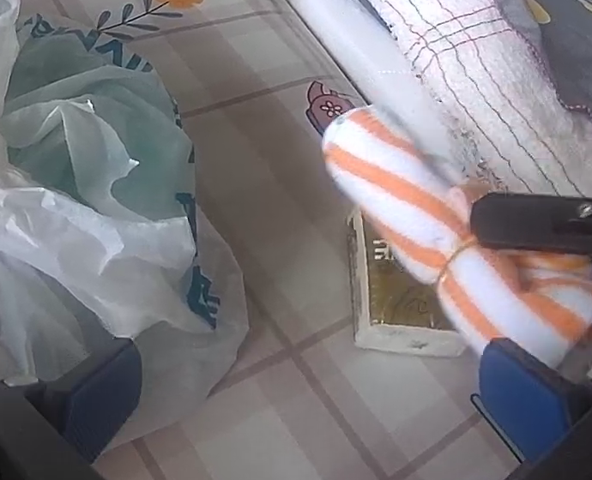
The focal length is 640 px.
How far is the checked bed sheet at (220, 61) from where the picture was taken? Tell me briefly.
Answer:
Roughly 38.1 centimeters.
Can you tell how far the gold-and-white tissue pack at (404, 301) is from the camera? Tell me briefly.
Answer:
It's 27.5 centimeters away.
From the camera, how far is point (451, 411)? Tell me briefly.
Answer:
Depth: 27.6 centimeters.
